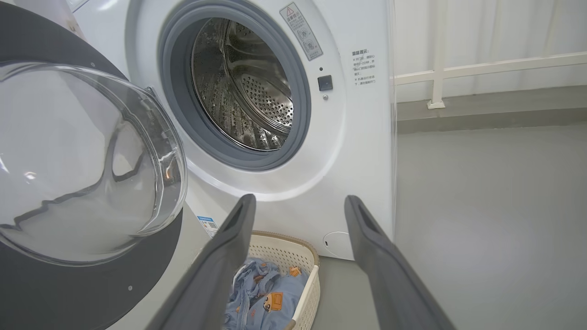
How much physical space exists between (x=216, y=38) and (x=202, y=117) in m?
0.241

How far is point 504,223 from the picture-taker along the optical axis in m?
0.545

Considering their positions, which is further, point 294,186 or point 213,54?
point 213,54

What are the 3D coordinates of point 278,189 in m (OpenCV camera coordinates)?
(-0.030, 0.053, 0.515)

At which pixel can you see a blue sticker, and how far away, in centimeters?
[209, 225], 69.9 centimeters

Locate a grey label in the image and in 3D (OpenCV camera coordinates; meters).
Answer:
(301, 32), at (0.013, -0.190, 0.316)

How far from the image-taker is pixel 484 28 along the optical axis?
2.695 feet

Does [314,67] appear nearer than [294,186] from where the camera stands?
Yes

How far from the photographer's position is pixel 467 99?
39.64 inches

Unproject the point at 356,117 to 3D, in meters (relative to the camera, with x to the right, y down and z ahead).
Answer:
(0.098, -0.073, 0.341)

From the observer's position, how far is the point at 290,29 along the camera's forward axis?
319mm

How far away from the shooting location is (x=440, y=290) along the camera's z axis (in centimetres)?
45.8

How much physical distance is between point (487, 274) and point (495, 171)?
0.407 m

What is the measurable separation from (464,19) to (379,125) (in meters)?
0.886

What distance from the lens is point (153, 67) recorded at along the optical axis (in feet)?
1.455

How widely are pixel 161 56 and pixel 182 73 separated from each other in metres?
0.054

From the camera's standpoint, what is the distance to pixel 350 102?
13.08 inches

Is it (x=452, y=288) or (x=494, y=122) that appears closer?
(x=452, y=288)

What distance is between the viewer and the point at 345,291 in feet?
1.677
